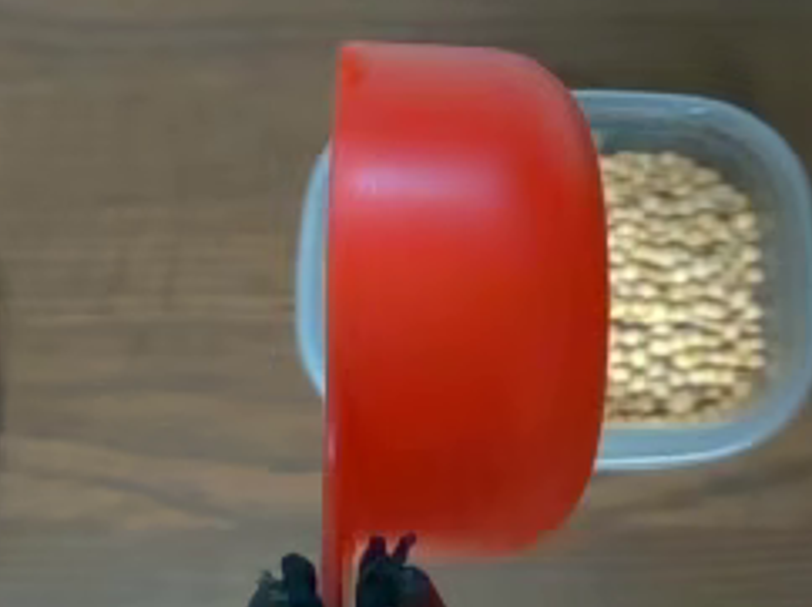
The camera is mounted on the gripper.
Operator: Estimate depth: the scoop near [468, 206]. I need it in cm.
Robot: 10.2 centimetres
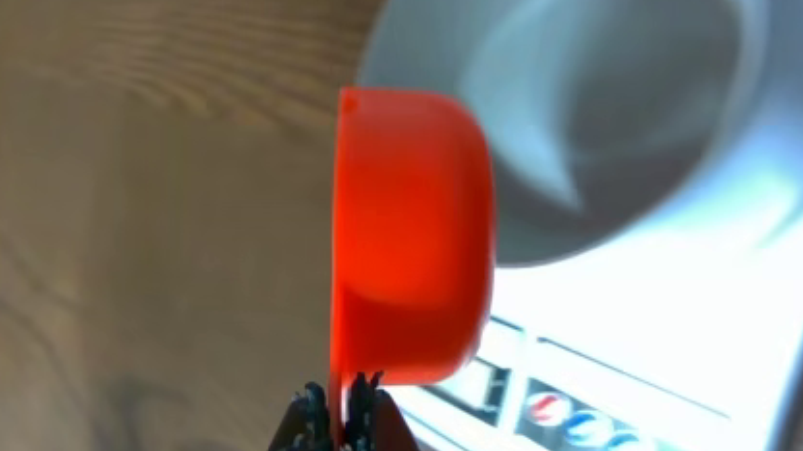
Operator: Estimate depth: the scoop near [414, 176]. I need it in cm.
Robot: 10.6 centimetres
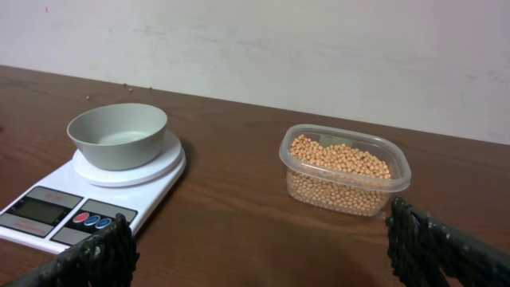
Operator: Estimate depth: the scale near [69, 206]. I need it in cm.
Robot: 29.3 centimetres
